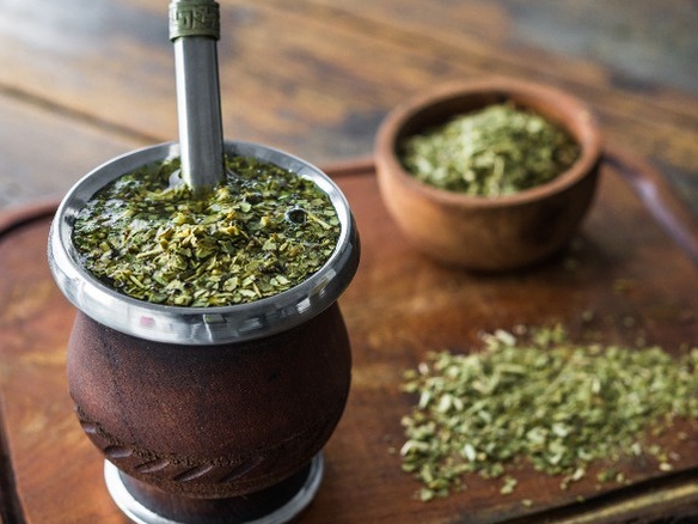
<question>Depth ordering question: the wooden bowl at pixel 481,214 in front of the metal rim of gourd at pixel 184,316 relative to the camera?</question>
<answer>No.</answer>
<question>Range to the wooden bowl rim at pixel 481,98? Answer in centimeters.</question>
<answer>About 73.5 centimeters from the camera.</answer>
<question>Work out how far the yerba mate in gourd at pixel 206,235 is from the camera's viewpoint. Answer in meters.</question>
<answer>0.529 meters from the camera.</answer>
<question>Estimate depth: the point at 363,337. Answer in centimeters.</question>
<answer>I'd say 65.5 centimeters.</answer>
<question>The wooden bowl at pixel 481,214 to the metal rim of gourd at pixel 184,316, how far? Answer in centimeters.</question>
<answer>It comes to 18.4 centimeters.</answer>
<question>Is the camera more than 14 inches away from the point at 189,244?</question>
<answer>Yes.</answer>
